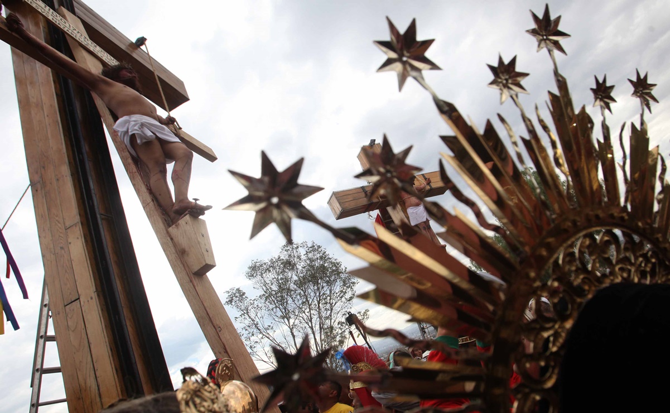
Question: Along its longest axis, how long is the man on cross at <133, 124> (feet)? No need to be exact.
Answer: about 7 feet

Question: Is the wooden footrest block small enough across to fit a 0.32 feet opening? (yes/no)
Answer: no

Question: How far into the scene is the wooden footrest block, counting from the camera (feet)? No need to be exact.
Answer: about 11 feet

